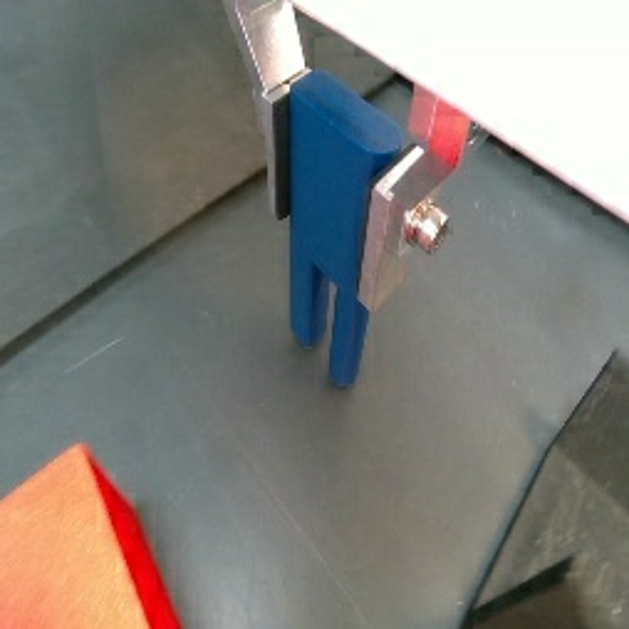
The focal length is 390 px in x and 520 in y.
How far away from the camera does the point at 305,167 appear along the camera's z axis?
0.441 ft

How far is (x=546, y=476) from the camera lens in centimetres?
16.9

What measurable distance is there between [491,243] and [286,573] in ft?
0.620

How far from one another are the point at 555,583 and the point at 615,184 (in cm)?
7.1

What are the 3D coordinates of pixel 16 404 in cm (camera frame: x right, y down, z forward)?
(-14.4, 3.3, 18.3)

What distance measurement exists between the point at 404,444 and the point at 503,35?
0.141 m

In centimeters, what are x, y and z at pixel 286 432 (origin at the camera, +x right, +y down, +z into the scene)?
(-1.3, 4.1, 18.1)

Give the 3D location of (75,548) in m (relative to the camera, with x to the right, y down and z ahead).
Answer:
(-0.069, 0.051, 0.109)

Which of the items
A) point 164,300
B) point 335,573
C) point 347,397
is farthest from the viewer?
point 164,300

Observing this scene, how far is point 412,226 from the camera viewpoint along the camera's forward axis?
115 mm

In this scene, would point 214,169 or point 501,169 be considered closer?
point 214,169

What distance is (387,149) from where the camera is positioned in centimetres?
11.2

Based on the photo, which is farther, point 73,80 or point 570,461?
point 73,80

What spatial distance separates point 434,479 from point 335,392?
0.054 meters

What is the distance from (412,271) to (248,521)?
0.139 meters

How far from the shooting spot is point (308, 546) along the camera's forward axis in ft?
0.520

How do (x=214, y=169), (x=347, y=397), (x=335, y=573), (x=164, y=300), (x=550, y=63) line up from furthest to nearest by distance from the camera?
(x=214, y=169), (x=164, y=300), (x=347, y=397), (x=335, y=573), (x=550, y=63)

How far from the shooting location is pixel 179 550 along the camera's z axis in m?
0.156

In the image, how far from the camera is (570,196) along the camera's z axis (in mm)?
270

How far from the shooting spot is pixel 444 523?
165mm

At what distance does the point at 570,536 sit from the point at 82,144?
269 mm

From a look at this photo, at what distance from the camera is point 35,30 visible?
191mm
